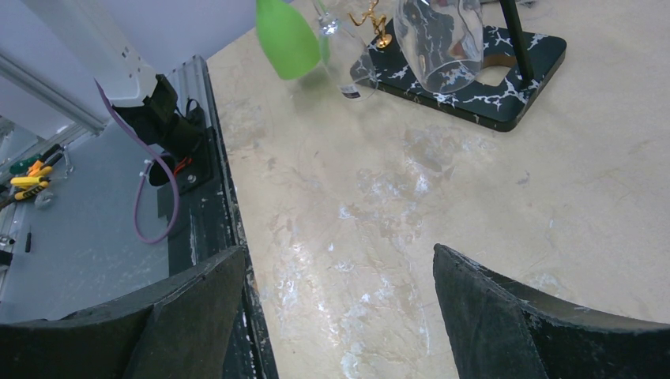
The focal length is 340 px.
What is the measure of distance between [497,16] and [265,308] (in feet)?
1.690

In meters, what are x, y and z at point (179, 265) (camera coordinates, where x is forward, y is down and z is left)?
(0.503, 0.106, 0.238)

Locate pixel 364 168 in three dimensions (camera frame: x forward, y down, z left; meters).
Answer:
(0.457, -0.034, -0.031)

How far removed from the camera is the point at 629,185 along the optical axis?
32.5cm

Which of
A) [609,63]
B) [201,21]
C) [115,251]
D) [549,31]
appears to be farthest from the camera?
[201,21]

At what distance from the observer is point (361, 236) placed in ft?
1.348

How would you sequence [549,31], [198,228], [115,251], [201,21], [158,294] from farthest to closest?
[201,21]
[115,251]
[198,228]
[549,31]
[158,294]

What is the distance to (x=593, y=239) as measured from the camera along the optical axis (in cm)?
31.5

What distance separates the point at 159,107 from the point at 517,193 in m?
0.507

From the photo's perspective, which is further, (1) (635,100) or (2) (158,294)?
(1) (635,100)

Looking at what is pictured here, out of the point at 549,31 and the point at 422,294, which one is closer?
the point at 422,294

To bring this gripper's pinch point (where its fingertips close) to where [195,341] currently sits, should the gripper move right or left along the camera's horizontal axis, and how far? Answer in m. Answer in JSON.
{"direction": "left", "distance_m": 0.040}

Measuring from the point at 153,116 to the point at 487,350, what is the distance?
557 mm

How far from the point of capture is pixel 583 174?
0.345 metres

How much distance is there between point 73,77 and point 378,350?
846 mm

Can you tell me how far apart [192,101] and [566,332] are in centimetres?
76.0

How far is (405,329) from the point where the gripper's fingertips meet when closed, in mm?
233

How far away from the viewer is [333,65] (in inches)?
16.57

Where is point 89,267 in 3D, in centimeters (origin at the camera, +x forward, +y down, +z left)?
(58.6, 12.6, 43.5)

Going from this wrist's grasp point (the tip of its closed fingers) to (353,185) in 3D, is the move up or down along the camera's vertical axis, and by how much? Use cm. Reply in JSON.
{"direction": "up", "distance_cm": 3.7}

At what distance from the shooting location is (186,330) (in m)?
0.093

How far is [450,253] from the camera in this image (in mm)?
127

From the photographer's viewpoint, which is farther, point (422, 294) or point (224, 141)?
point (224, 141)

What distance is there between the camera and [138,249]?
55.8 centimetres

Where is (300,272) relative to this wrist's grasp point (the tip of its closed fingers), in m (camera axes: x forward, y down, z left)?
(0.273, 0.070, 0.048)

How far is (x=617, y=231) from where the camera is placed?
0.311m

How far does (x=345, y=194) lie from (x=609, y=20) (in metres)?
0.391
